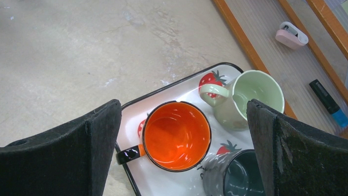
To bring the tool in line with the orange cup at (x=176, y=135), nudge it left.
The left-right offset of the tray at (x=170, y=90) with respect to the end effector is 2.5 centimetres left.
For the fingers to line up with the dark teal cup at (x=239, y=176), the hand should shift 8.9 centimetres right.
